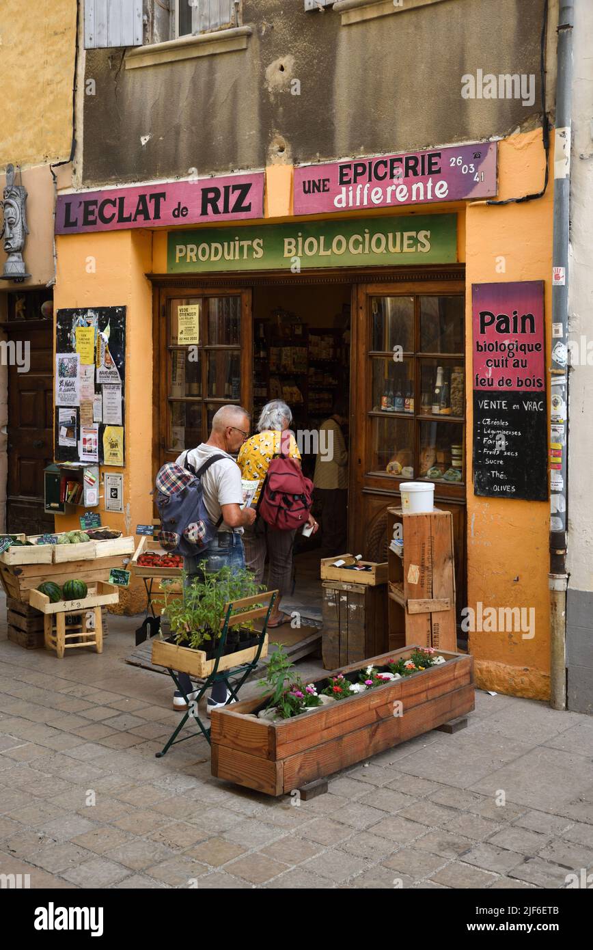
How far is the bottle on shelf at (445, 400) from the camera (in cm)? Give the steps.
Endpoints: (445, 381), (445, 415)
True span: about 25.2 cm
Span in pixels = 415 - 381 = 34 px
Focal length: about 1000 px
Distance = focal length * true span / span in pixels = 1000 * 25.2 / 34 = 741.2 cm
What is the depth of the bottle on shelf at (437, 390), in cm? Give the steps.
Endpoints: (440, 366), (435, 414)
True span: about 36.3 cm
Span in pixels = sqrt((440 - 435)^2 + (414 - 366)^2) = 48 px
Distance = focal length * true span / span in pixels = 1000 * 36.3 / 48 = 756.2 cm
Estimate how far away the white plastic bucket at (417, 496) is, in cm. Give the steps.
Endpoints: (400, 498), (434, 498)
True span: about 23.1 cm
Span in pixels = 434 - 400 = 34 px
Distance = focal length * true span / span in pixels = 1000 * 23.1 / 34 = 679.4 cm
